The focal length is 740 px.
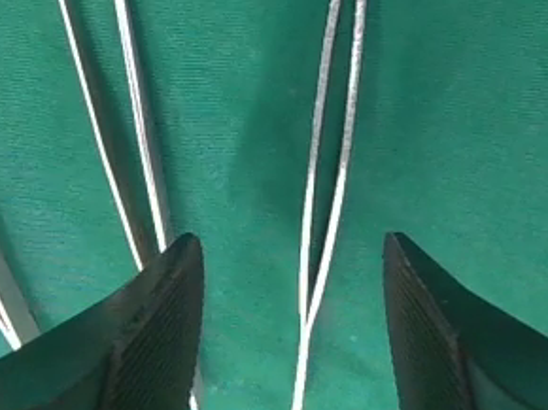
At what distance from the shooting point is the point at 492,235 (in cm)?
16.5

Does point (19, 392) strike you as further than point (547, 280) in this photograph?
No

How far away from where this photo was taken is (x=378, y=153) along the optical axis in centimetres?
15.5

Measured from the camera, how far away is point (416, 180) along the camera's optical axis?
6.22 inches

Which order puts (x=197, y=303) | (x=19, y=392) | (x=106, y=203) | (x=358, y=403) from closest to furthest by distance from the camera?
(x=19, y=392)
(x=197, y=303)
(x=106, y=203)
(x=358, y=403)

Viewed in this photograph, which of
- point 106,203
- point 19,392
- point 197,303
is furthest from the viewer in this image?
point 106,203

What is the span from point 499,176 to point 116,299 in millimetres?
90

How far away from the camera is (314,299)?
0.577 feet

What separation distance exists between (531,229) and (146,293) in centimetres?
9.5

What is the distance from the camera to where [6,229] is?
0.563 ft

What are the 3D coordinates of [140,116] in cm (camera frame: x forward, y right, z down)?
(15.1, -2.7, -1.8)

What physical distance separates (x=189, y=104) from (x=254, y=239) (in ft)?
0.12

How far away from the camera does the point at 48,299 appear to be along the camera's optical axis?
0.18 metres

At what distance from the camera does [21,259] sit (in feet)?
0.58

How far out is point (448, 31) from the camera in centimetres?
13.9

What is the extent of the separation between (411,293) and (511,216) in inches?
2.45

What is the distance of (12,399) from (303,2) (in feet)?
0.31

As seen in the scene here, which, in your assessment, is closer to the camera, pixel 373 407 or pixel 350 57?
pixel 350 57

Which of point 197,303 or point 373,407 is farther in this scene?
point 373,407

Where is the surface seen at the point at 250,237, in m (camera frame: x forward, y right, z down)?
(0.169, -0.005, 0.007)

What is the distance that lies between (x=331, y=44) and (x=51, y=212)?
2.94 inches

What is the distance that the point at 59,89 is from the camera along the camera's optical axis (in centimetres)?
15.1

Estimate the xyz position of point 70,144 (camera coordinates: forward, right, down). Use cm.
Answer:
(15.8, -4.4, -1.3)
